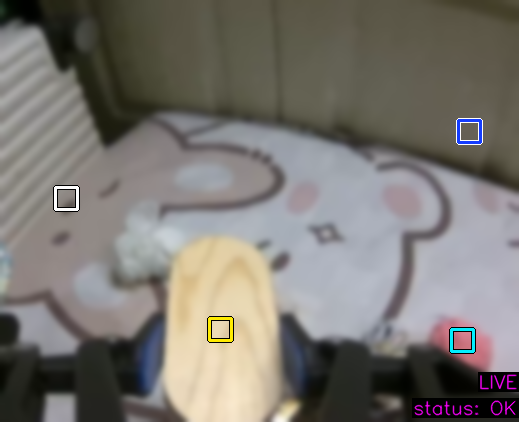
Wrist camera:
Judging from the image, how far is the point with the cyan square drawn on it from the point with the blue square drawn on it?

Around 252 mm.

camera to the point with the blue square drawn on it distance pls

It's about 398 mm away.

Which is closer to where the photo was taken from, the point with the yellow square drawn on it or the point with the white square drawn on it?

Looks like the point with the yellow square drawn on it.

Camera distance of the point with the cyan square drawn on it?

Maybe 241 mm.

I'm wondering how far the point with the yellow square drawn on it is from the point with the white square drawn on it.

That's roughly 393 mm.

